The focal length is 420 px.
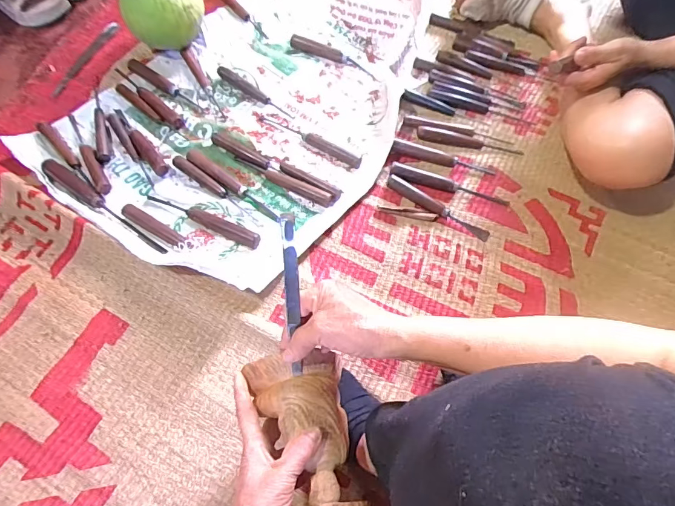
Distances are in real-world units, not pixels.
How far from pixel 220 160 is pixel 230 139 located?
4.1 centimetres

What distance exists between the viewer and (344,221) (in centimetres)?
63.3

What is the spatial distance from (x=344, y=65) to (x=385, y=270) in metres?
0.395

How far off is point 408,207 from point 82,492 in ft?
1.803

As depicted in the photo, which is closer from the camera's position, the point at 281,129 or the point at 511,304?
the point at 511,304

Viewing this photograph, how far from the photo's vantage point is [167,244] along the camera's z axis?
595 millimetres

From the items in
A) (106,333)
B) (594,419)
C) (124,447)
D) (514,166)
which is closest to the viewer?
(594,419)

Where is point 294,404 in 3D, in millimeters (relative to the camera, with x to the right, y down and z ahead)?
(-42, 146, 403)

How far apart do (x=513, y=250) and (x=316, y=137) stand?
356mm

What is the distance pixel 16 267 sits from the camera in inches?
21.99

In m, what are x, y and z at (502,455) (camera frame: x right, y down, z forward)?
(0.056, 0.069, 0.141)

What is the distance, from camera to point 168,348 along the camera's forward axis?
1.801 feet

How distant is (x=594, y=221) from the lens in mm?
630

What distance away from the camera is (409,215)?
2.096 feet

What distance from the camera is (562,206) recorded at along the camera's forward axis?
0.641 metres

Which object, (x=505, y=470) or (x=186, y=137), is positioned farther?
(x=186, y=137)

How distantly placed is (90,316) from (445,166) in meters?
0.565

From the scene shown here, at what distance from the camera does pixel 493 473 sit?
0.140 metres

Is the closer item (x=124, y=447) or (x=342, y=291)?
(x=342, y=291)

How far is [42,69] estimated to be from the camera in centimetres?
72.3

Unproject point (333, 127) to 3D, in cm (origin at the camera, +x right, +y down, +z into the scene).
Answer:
(-0.6, -21.1, 69.8)

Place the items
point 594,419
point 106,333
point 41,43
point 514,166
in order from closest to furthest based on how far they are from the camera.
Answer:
point 594,419, point 106,333, point 514,166, point 41,43

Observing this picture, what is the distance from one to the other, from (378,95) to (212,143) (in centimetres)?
29.4
